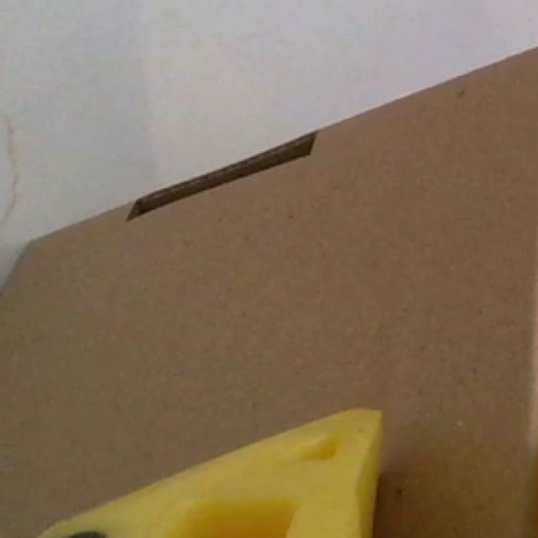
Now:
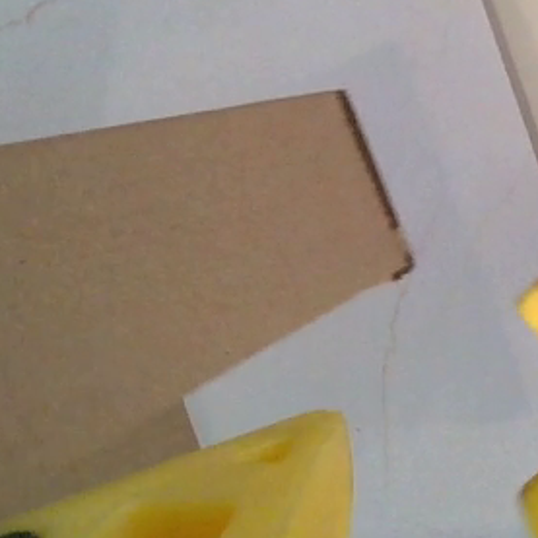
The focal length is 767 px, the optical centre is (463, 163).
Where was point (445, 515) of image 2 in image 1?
out of view
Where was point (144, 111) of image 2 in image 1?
[231, 15]
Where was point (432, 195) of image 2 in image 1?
[505, 40]
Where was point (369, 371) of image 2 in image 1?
hidden
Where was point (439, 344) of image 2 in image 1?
hidden
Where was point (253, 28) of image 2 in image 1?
out of view
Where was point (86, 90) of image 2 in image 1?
[167, 4]
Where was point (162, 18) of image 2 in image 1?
out of view
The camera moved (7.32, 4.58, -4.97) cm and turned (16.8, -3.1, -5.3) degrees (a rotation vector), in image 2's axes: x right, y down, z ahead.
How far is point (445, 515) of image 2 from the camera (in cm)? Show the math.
Match in image 1: out of view, so can't triangulate
Depth ≈ 43.6 cm
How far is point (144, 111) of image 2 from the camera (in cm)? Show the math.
Match in image 1: (231, 15)
Lens distortion: small
With the camera's turn undone = (231, 15) rotated by (-16.8, 3.1, 5.3) degrees = (283, 224)
Parallax in x = 283 − 144 = 139 px
Pixels from centre = 283 − 463 = -180 px
Depth = (focal length × move right − pixels from centre × move ahead) ÷ parallax = (767 × 7.32 − (-180) × (-4.97)) ÷ 139 = (5614.44 − 894.6) ÷ 139 = 4719.84 ÷ 139 = 34.0 cm
